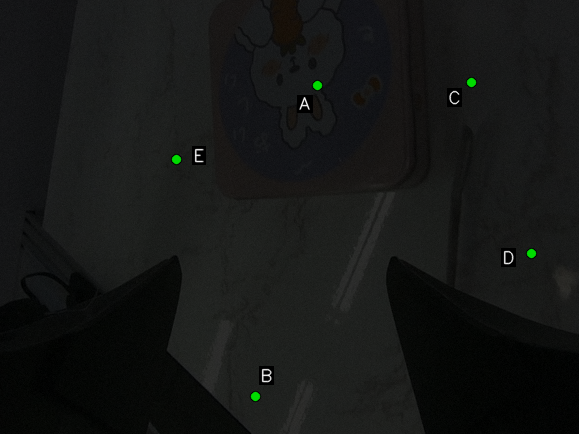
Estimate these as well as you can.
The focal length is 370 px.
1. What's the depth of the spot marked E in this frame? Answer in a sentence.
In this image, the depth of the spot marked E is roughly 46.7 centimetres.
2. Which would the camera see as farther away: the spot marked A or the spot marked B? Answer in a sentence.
Comparing how far the spot marked A and the spot marked B are from the camera, the farther is the spot marked B.
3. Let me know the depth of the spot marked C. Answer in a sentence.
In camera coordinates, the spot marked C has a depth of 27.8 centimetres.
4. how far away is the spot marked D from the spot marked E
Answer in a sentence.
distance from the spot marked E to the spot marked D is roughly 39.1 centimetres
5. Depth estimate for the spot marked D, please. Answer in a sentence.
The spot marked D appears at a camera distance of 26.2 centimetres.
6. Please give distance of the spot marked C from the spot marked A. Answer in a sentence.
Measured point to point, the spot marked C and the spot marked A are 11.7 centimetres apart.
